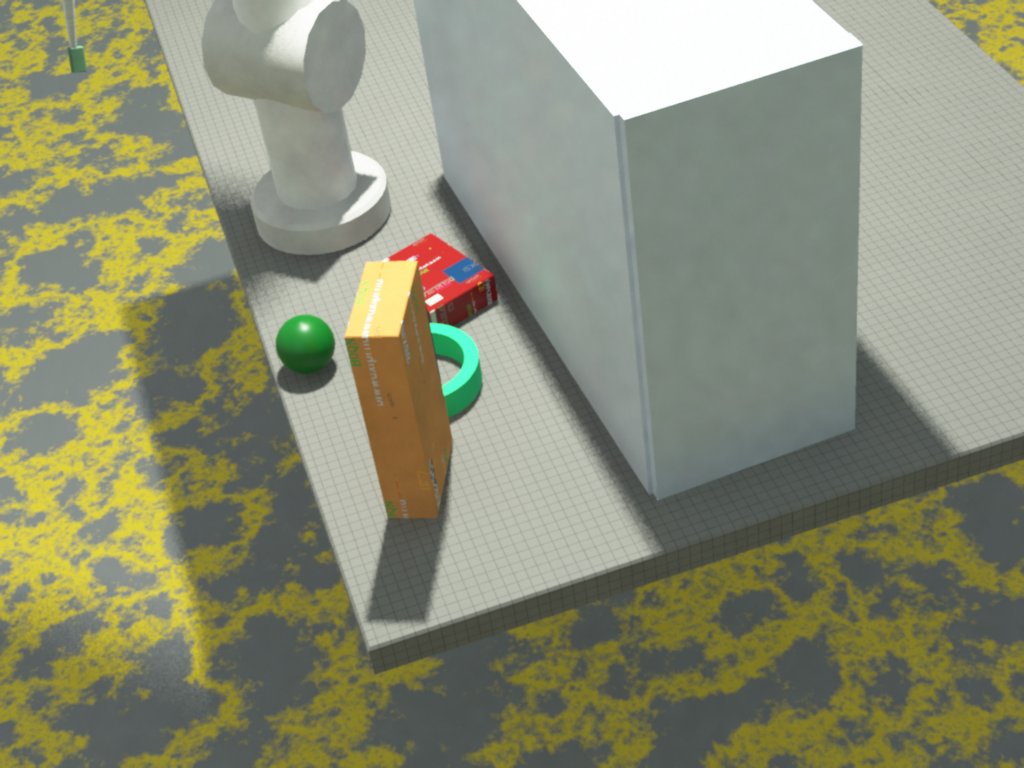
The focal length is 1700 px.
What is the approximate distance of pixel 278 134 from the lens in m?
1.49

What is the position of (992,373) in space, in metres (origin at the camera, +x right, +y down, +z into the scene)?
(0.375, -0.008, 1.326)

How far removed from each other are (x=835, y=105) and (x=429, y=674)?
3.737 ft

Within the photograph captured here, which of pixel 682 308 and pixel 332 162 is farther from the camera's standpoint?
pixel 332 162

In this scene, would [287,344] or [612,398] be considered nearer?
[612,398]

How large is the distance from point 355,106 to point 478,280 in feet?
1.22

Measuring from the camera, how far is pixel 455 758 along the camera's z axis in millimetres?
1960

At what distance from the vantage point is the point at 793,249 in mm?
1163

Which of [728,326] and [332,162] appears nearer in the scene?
[728,326]

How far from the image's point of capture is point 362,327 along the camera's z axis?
1172 mm

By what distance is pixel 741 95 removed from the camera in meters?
1.07

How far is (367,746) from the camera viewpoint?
198.8cm

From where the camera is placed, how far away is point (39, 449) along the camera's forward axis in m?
2.45

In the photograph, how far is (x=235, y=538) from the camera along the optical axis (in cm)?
227.0

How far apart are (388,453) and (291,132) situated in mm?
383

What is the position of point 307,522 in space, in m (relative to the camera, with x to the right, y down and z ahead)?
(-0.274, 0.186, 2.277)

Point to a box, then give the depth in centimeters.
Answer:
(449,280), 145.1 centimeters

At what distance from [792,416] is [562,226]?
0.729 feet
